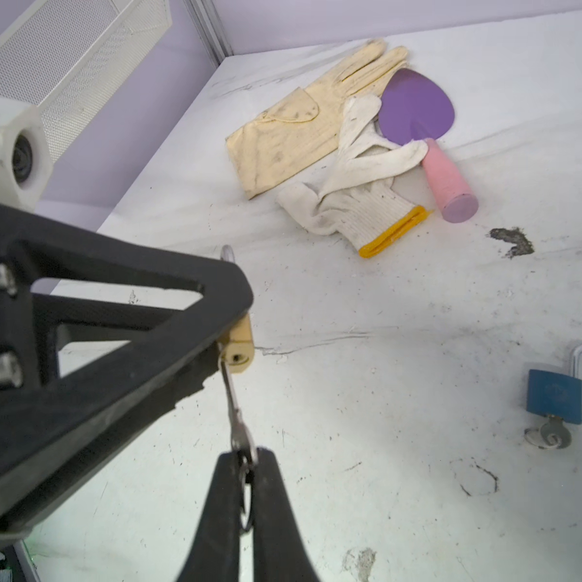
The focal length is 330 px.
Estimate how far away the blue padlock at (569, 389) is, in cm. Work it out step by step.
Real span ≈ 5.5 cm
Edge pixels: (567, 446), (571, 351)
Apparent span = √((571 − 567)² + (446 − 351)²) = 95 px
Distance from the camera = focal length × real span ÷ apparent span = 330 × 5.5 ÷ 95 = 19.1 cm
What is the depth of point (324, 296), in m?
0.31
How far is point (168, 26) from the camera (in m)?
0.44
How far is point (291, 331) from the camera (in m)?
0.30
